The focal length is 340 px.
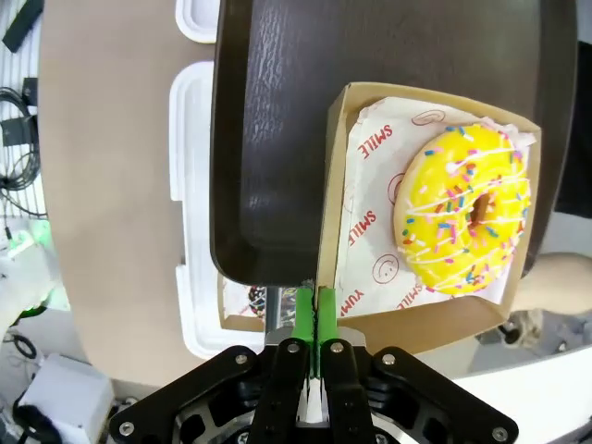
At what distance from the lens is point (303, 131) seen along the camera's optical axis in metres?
0.23

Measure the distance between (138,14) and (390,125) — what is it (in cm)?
40.0

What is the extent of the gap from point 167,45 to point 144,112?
96 millimetres

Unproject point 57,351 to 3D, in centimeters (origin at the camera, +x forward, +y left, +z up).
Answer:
(164.5, 151.3, -77.3)

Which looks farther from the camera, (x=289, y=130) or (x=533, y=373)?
(x=533, y=373)

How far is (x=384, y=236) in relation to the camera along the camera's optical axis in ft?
0.61

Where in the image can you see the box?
[435,326]

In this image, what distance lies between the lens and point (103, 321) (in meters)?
0.53

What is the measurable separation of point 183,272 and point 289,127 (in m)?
0.32

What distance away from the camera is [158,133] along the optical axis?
416mm

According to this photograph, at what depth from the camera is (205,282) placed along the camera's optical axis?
0.50m

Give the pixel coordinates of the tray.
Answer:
(267, 138)

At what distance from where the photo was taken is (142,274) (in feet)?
1.63

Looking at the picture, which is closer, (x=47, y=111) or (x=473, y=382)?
(x=47, y=111)

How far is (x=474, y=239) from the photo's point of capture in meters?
0.17

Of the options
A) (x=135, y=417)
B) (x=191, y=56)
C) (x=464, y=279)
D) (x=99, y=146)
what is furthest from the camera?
(x=99, y=146)

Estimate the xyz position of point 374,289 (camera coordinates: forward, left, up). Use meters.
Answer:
(0.195, -0.047, -0.036)

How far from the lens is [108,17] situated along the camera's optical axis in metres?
0.35
